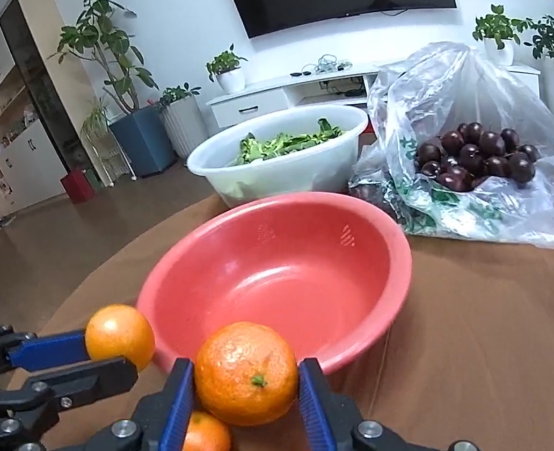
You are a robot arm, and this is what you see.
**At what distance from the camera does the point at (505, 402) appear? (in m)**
~0.143m

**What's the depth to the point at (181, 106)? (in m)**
~2.146m

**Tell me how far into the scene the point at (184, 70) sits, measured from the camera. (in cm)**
~222.3cm

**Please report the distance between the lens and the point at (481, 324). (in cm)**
~19.7cm

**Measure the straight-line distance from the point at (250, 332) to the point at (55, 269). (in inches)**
~85.9in

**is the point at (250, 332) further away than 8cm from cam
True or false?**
true

